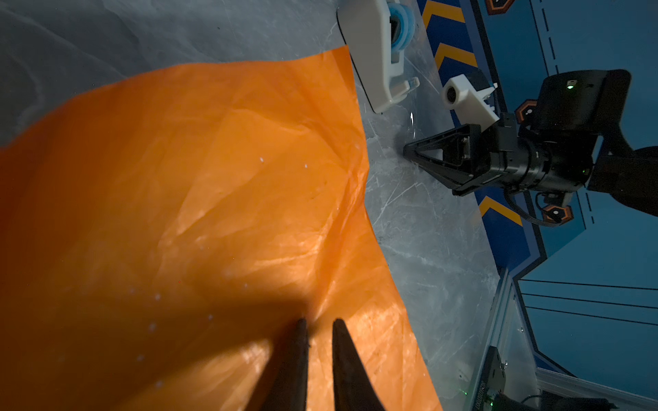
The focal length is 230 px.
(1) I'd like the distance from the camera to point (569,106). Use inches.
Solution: 10.2 inches.
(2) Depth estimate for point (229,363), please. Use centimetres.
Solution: 8.4 centimetres.
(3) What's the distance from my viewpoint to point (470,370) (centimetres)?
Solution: 35.8 centimetres.
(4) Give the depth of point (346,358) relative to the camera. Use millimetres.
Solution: 73 millimetres.
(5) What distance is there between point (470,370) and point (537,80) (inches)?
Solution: 18.9 inches.
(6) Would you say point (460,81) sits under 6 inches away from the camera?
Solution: No.
